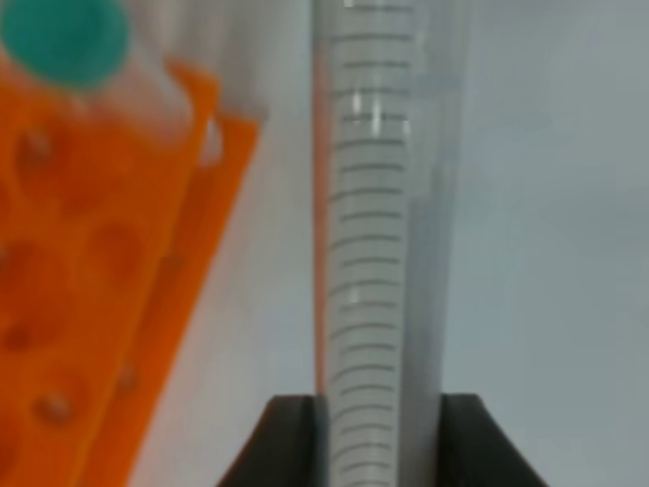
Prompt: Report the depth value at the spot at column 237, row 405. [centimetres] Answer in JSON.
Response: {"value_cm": 27.1}

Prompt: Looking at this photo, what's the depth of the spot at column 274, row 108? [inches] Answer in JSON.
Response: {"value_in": 10.9}

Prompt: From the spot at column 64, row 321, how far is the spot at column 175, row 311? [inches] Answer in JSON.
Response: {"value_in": 1.5}

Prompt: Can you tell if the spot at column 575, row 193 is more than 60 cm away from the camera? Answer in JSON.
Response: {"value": false}

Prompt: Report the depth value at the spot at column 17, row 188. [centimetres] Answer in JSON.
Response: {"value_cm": 23.6}

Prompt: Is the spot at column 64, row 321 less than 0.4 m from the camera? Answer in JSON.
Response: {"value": true}

